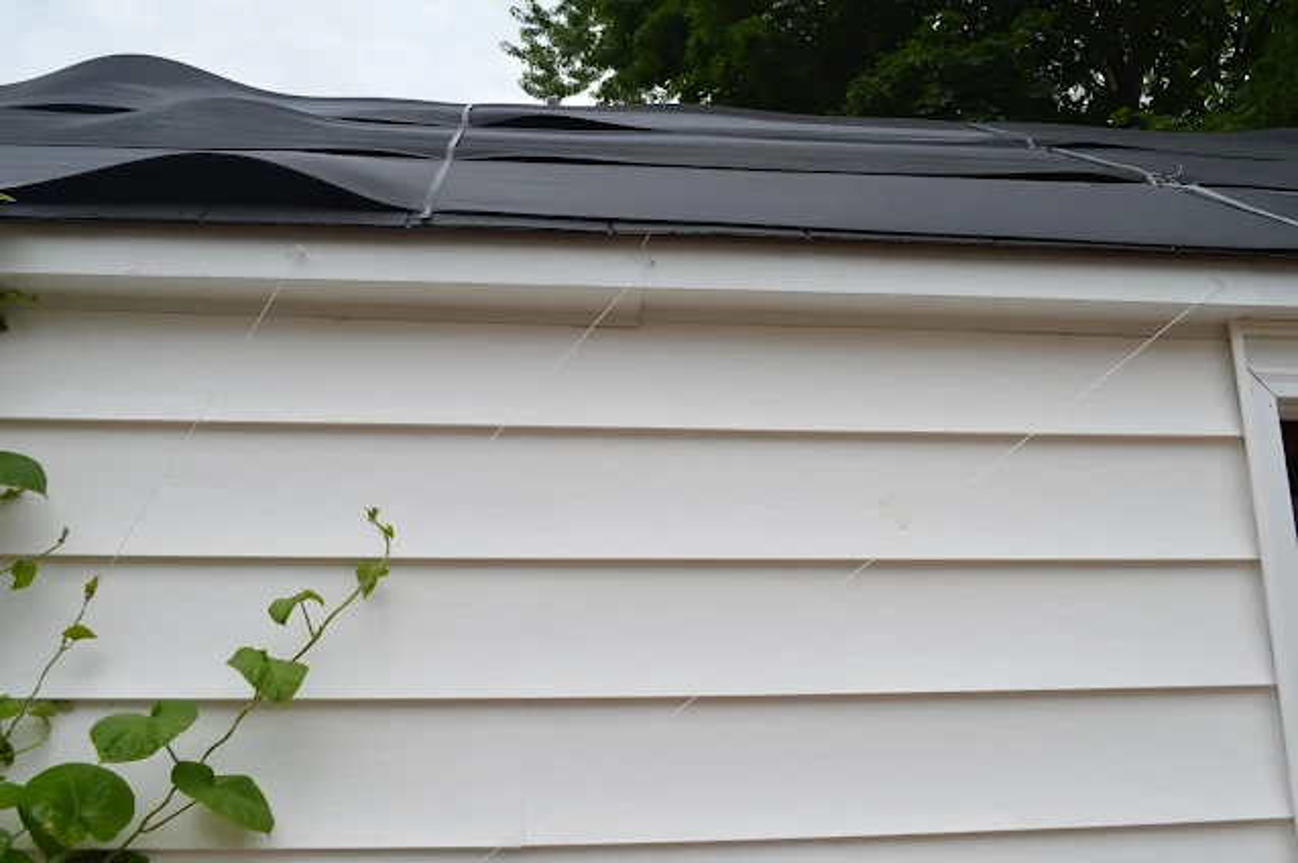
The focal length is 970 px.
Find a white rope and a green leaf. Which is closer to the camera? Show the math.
White rope: at (949, 501), depth ≈ 134.8 cm
Green leaf: at (78, 802), depth ≈ 109.6 cm
Comparison: 109.6 < 134.8
Closer: green leaf
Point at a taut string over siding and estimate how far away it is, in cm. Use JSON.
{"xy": [206, 404], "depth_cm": 127.9}
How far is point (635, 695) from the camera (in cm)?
126.4
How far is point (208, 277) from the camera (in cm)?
122.4
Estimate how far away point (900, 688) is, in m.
1.299
